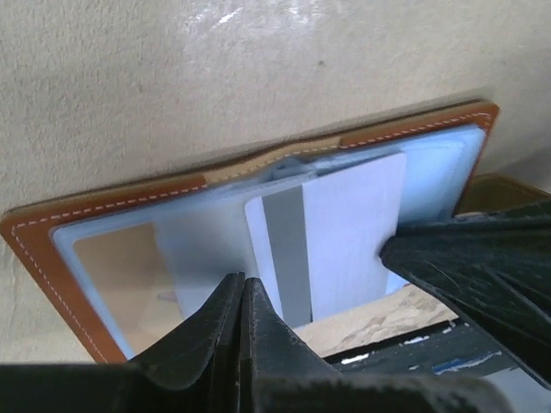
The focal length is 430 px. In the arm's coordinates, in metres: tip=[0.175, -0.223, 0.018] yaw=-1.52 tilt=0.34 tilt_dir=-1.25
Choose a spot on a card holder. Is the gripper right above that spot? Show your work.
Card holder: pixel (30, 222)
Going straight down, the gripper lands at: (232, 253)
Offset right in the image: about -0.056 m
Offset up in the image: about 0.037 m
Image right, in the arm's axes = (cos(yaw), sin(yaw)) = (cos(-1.52), sin(-1.52)) = (0.051, -0.999)
Image up, in the arm's axes = (-sin(yaw), cos(yaw)) = (0.999, 0.051)
Move = offset right * image right + offset up * image up = -0.056 * (0.051, -0.999) + 0.037 * (0.999, 0.051) = (0.034, 0.058) m
Goal = tip + move = (0.175, -0.223) + (0.034, 0.058) = (0.209, -0.165) m
Length of the move = sqrt(0.034^2 + 0.058^2) = 0.067 m
Lined up (within 0.02 m)? 0.067 >= 0.02, so no
